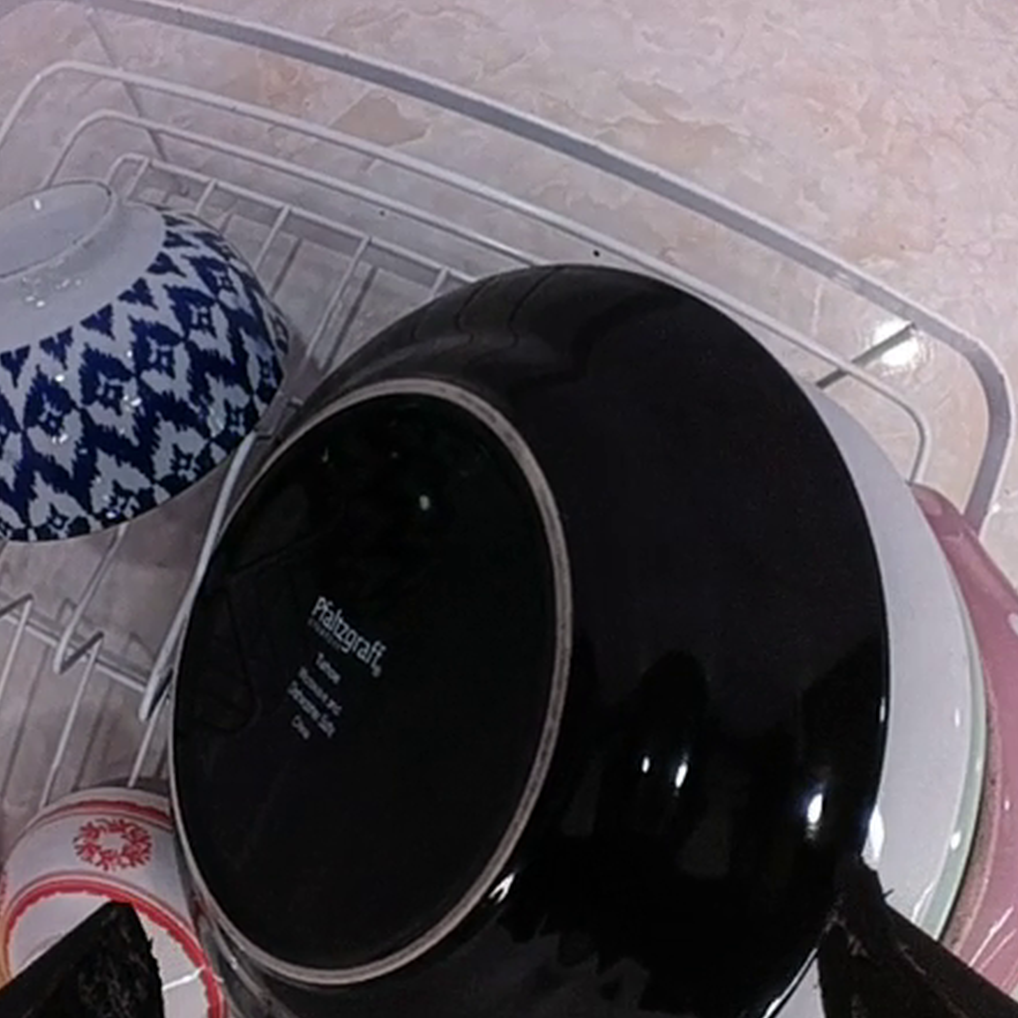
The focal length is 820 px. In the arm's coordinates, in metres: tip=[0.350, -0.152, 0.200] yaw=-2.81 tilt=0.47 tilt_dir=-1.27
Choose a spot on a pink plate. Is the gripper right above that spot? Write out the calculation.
Pink plate: at (1007, 728)
Where the gripper would land: (477, 854)
Error right in the picture ≈ 0.099 m
Error up in the picture ≈ 0.015 m
Picture right, in the arm's axes = (cos(yaw), sin(yaw)) = (cos(-2.81), sin(-2.81)) = (-0.946, -0.326)
Picture up, in the arm's axes = (-sin(yaw), cos(yaw)) = (0.326, -0.946)
Move = error right * picture right + error up * picture up = 0.099 * (-0.946, -0.326) + 0.015 * (0.326, -0.946) = (-0.089, -0.046) m
New position = tip + move = (0.350, -0.152) + (-0.089, -0.046) = (0.261, -0.198) m
Distance to move = sqrt((-0.089)^2 + (-0.046)^2) = 0.100 m
Lined up (within 0.02 m)? 0.100 >= 0.02, so no
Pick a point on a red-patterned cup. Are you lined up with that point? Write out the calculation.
Red-patterned cup: at (105, 880)
Where the gripper would land: (477, 854)
Error right in the picture ≈ -0.116 m
Error up in the picture ≈ -0.051 m
Picture right, in the arm's axes = (cos(yaw), sin(yaw)) = (cos(-2.81), sin(-2.81)) = (-0.946, -0.326)
Picture up, in the arm's axes = (-sin(yaw), cos(yaw)) = (0.326, -0.946)
Move = error right * picture right + error up * picture up = -0.116 * (-0.946, -0.326) + (-0.051) * (0.326, -0.946) = (0.093, 0.086) m
New position = tip + move = (0.350, -0.152) + (0.093, 0.086) = (0.443, -0.066) m
Distance to move = sqrt(0.093^2 + 0.086^2) = 0.127 m
Lined up (within 0.02 m)? 0.127 >= 0.02, so no
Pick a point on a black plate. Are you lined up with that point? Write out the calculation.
Black plate: at (543, 661)
Where the gripper would land: (477, 854)
Error right in the picture ≈ 0.012 m
Error up in the picture ≈ 0.032 m
Picture right, in the arm's axes = (cos(yaw), sin(yaw)) = (cos(-2.81), sin(-2.81)) = (-0.946, -0.326)
Picture up, in the arm's axes = (-sin(yaw), cos(yaw)) = (0.326, -0.946)
Move = error right * picture right + error up * picture up = 0.012 * (-0.946, -0.326) + 0.032 * (0.326, -0.946) = (-0.001, -0.034) m
New position = tip + move = (0.350, -0.152) + (-0.001, -0.034) = (0.349, -0.186) m
Distance to move = sqrt((-0.001)^2 + (-0.034)^2) = 0.034 m
Lined up (within 0.02 m)? 0.034 >= 0.02, so no
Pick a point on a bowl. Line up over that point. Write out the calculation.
Bowl: at (91, 382)
Where the gripper would land: (477, 854)
Error right in the picture ≈ -0.086 m
Error up in the picture ≈ 0.090 m
Picture right, in the arm's axes = (cos(yaw), sin(yaw)) = (cos(-2.81), sin(-2.81)) = (-0.946, -0.326)
Picture up, in the arm's axes = (-sin(yaw), cos(yaw)) = (0.326, -0.946)
Move = error right * picture right + error up * picture up = -0.086 * (-0.946, -0.326) + 0.090 * (0.326, -0.946) = (0.111, -0.057) m
New position = tip + move = (0.350, -0.152) + (0.111, -0.057) = (0.461, -0.209) m
Distance to move = sqrt(0.111^2 + (-0.057)^2) = 0.125 m
Lined up to begin with (within 0.02 m)? 0.125 >= 0.02, so no
